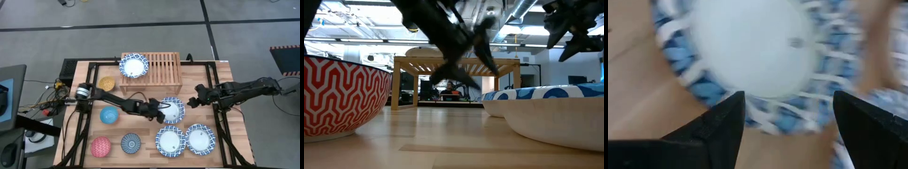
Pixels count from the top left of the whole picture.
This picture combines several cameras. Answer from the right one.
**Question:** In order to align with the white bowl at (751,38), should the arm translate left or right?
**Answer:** Left.

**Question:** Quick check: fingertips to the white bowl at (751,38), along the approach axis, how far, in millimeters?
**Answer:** 91 mm.

